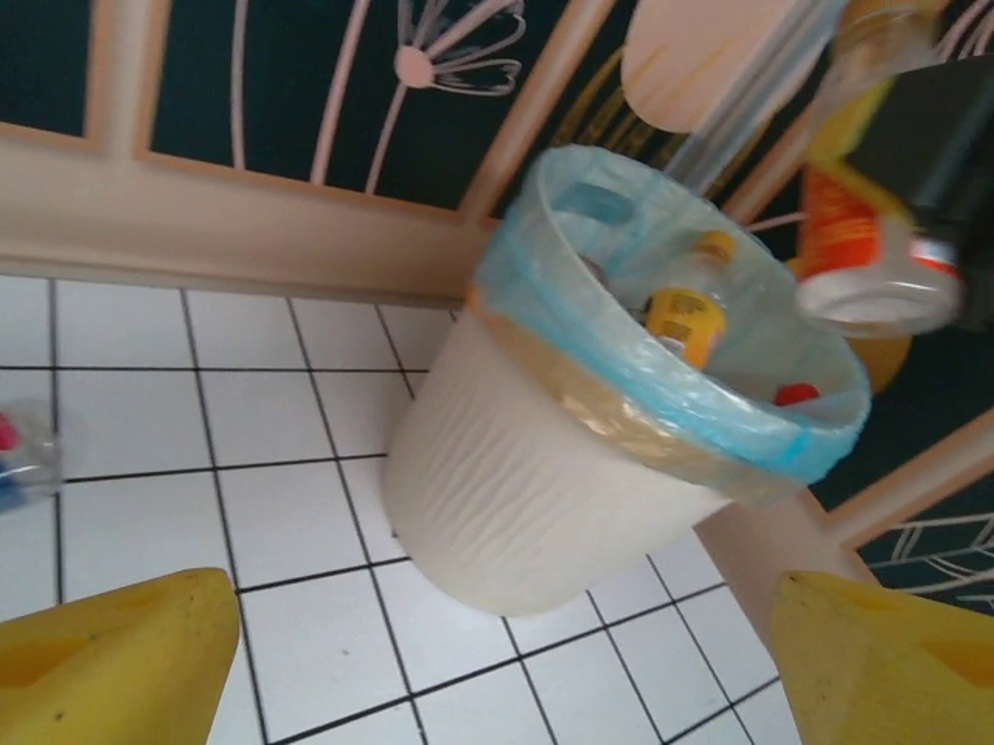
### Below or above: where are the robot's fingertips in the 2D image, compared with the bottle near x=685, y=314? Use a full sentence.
In the 2D image, the robot's fingertips are below the bottle near x=685, y=314.

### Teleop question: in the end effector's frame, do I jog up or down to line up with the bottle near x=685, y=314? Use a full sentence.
In the gripper frame, pointing straight at the bottle near x=685, y=314 requires the gripper to move down.

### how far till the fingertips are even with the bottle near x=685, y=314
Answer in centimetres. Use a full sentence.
Along the tool axis, the bottle near x=685, y=314 sits beyond the tool tip by 34.6 cm.

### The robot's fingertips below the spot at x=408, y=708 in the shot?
No.

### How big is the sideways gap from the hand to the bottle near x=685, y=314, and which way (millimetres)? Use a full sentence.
For the fingers to line up with the bottle near x=685, y=314, the hand should shift 134 mm right.

